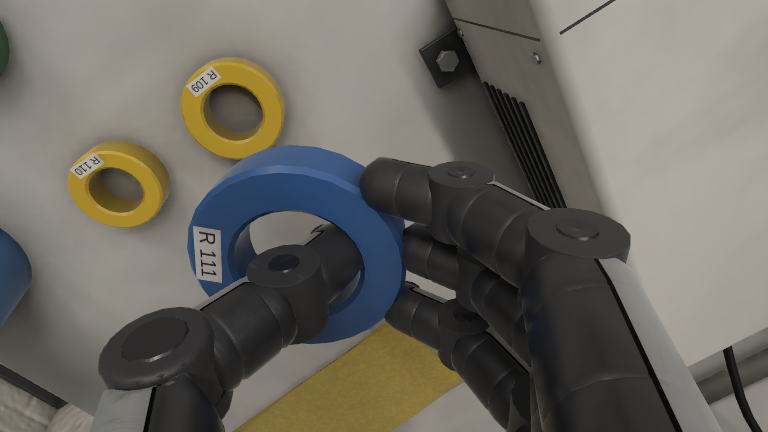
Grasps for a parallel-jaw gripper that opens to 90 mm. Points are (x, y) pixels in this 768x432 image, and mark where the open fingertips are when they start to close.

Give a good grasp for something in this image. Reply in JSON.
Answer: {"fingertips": [[69, 142], [176, 214]]}

